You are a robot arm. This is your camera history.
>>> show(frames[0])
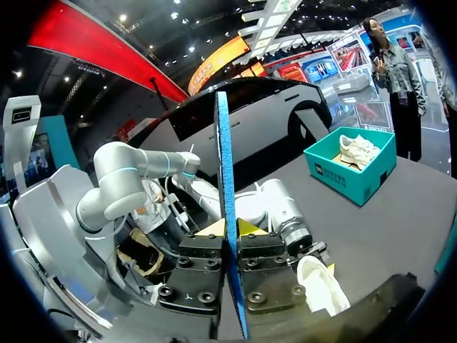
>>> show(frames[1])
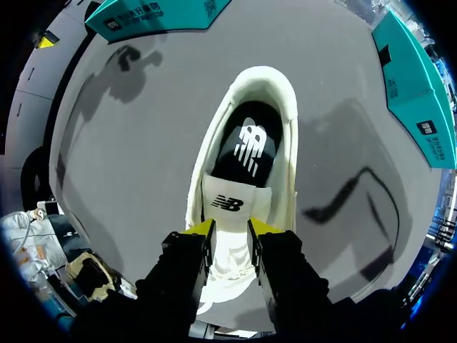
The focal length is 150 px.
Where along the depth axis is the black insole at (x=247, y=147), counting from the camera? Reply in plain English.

0.16 metres, roughly.

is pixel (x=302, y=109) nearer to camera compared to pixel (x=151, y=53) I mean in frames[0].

Yes.

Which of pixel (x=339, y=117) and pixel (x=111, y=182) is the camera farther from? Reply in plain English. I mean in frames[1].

I'd go with pixel (x=111, y=182).

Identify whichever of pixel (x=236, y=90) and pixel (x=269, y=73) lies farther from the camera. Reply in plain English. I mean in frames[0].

Pixel (x=269, y=73) sits farther back.

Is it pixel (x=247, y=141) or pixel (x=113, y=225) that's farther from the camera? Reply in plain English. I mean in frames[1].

Pixel (x=113, y=225) is deeper.

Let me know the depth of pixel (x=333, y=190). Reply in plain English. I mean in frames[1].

0.19 metres.

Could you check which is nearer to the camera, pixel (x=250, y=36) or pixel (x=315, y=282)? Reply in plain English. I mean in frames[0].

The nearer one is pixel (x=315, y=282).

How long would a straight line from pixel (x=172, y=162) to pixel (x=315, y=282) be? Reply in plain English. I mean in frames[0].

That's roughly 0.59 metres.

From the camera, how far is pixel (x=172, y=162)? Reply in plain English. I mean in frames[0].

It's roughly 0.54 metres from the lens.

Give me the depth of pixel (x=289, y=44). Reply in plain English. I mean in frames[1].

0.19 metres.

